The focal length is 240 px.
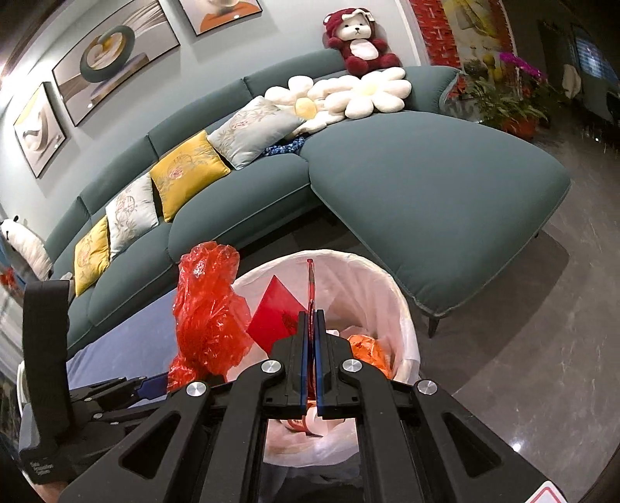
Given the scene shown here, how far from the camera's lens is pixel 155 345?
16.19 inches

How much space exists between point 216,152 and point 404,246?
1104mm

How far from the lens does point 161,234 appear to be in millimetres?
992

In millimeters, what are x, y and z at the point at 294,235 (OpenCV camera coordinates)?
(-87, -124, 1238)

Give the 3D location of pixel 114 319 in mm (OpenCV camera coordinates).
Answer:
(-1010, 306, 896)

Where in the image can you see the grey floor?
(543, 329)

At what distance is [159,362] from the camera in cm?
37.5

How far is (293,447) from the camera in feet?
0.473

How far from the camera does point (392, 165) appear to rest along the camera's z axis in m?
0.635

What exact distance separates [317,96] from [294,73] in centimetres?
27.7

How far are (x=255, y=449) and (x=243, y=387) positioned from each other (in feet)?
0.076

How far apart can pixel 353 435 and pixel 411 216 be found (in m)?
0.459

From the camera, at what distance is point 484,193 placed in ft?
1.465

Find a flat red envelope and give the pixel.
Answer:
(311, 283)

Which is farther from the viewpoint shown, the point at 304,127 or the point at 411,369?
the point at 304,127

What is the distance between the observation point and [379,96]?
1004mm

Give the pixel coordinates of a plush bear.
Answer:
[360,43]

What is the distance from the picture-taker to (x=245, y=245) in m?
1.019

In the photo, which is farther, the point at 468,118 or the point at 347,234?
the point at 468,118

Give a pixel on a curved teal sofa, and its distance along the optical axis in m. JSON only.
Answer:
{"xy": [426, 186], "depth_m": 0.526}

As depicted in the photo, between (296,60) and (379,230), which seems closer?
(379,230)
